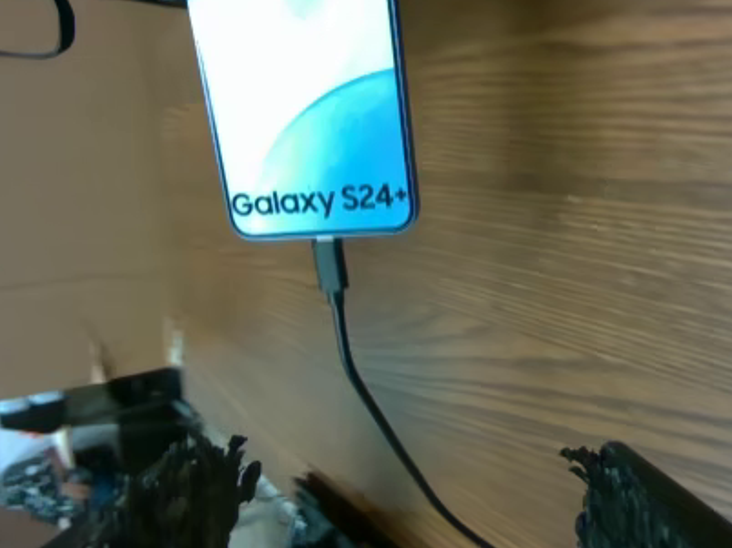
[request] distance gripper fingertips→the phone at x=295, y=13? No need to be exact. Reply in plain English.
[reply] The phone at x=295, y=13 sits 16 cm from the gripper's fingertips.
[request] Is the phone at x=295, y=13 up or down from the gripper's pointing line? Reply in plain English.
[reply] In the gripper's frame, pointing straight at the phone at x=295, y=13 requires the gripper to move up.
